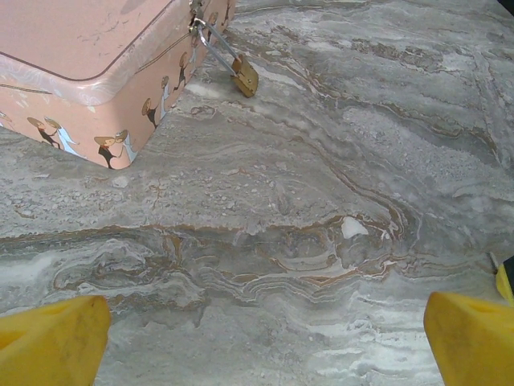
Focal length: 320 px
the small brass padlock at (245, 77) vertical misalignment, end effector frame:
up by 0.044 metres
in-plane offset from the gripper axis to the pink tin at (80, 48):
left by 0.103 metres, up by 0.070 metres
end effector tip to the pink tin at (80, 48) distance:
0.173 metres
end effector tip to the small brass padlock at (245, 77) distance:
0.232 metres
